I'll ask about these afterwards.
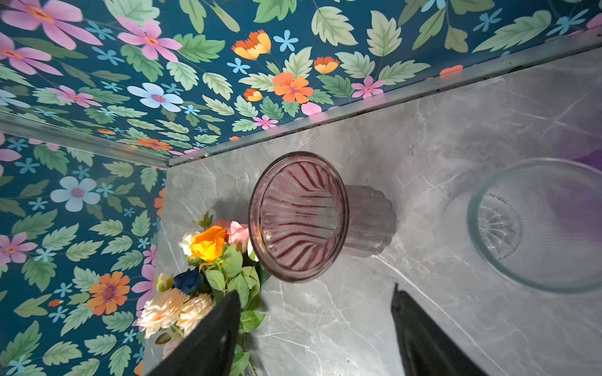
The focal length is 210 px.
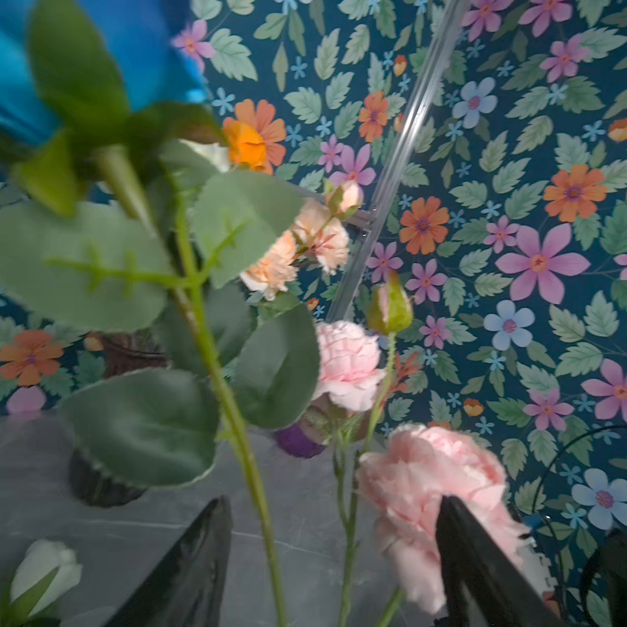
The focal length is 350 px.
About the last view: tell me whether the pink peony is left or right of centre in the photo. right
